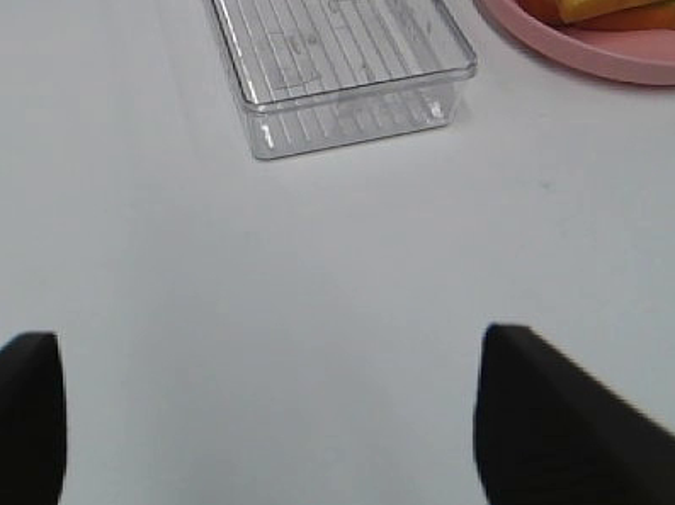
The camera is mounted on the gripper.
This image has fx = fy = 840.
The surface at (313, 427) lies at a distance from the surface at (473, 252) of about 0.13 metres.
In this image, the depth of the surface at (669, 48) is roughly 0.54 metres.
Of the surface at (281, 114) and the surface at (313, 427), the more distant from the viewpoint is the surface at (281, 114).
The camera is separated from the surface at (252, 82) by 0.51 metres.
